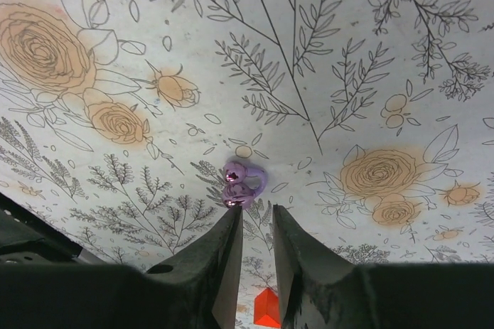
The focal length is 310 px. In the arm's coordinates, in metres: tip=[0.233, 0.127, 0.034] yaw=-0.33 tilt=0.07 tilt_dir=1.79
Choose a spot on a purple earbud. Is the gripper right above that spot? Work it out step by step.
Purple earbud: at (239, 195)
Where the gripper would land: (259, 165)
Gap right in the image ≈ -0.012 m
Gap up in the image ≈ -0.019 m
Image right, in the arm's axes = (cos(yaw), sin(yaw)) = (cos(-0.33), sin(-0.33)) = (0.946, -0.324)
Image up, in the arm's axes = (-sin(yaw), cos(yaw)) = (0.324, 0.946)
Move = gap right × image right + gap up × image up = -0.012 × (0.946, -0.324) + (-0.019) × (0.324, 0.946) = (-0.018, -0.014) m
Goal = tip + move = (0.233, 0.127) + (-0.018, -0.014) = (0.215, 0.113) m
Distance to move = √((-0.018)² + (-0.014)²) = 0.023 m
Lined up (within 0.02 m)? 0.023 ≥ 0.02, so no
